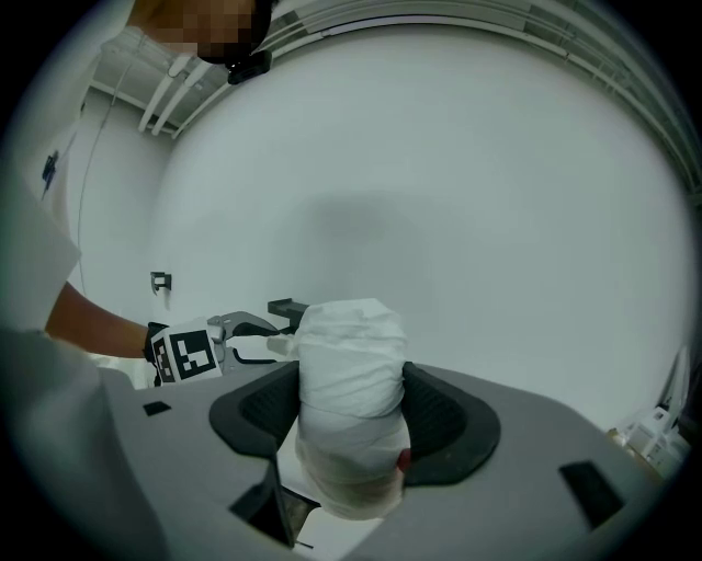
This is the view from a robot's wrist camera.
Q: Which is nearer in depth, the surface at [344, 265] or the surface at [227, 381]?
Options: the surface at [227, 381] | the surface at [344, 265]
A: the surface at [227, 381]
Q: Along the viewing direction, how far away is the new roll near [352, 373]?
Options: 15.7 centimetres | 8.4 centimetres
A: 8.4 centimetres
Q: Give me the depth of the surface at [305, 285].
Options: 40.1 centimetres | 86.0 centimetres | 18.7 centimetres | 8.7 centimetres
A: 40.1 centimetres
Q: how far is the surface at [248, 330] from the new roll near [352, 373] in real life
Options: 25.2 centimetres | 37.5 centimetres
A: 25.2 centimetres
Q: Find the depth of the surface at [286, 250].
Options: 41.3 centimetres | 60.2 centimetres | 28.4 centimetres | 19.4 centimetres
A: 41.3 centimetres
